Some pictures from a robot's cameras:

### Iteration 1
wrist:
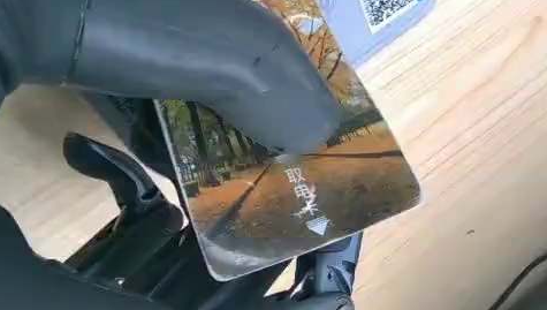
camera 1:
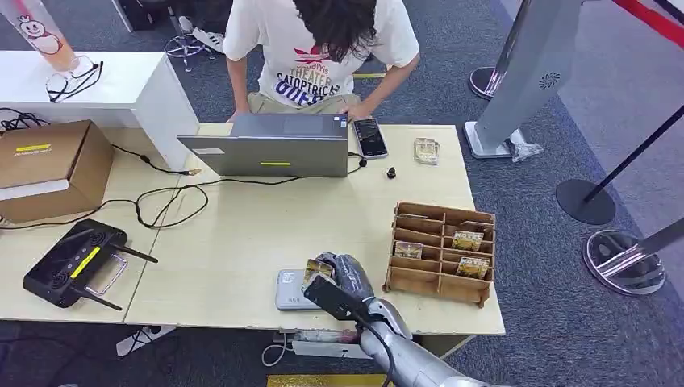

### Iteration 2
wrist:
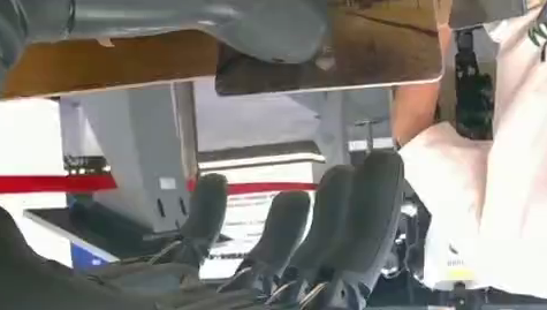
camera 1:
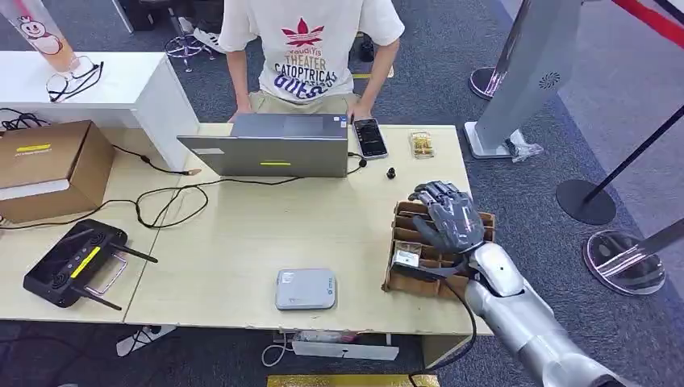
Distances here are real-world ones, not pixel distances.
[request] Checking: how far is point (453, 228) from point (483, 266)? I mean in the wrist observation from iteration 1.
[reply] Around 6.2 cm.
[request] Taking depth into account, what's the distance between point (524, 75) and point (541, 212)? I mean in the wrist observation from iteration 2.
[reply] Around 19.1 cm.
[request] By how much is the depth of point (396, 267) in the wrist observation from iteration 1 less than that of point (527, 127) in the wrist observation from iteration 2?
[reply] 34.3 cm.
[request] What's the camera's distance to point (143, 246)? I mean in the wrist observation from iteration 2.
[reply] Around 118.7 cm.
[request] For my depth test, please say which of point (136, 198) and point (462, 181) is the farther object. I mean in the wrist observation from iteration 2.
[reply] Point (136, 198).
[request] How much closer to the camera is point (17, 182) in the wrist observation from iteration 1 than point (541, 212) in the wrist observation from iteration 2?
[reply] 44.6 cm.
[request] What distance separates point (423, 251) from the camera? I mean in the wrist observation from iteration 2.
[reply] Around 201.1 cm.
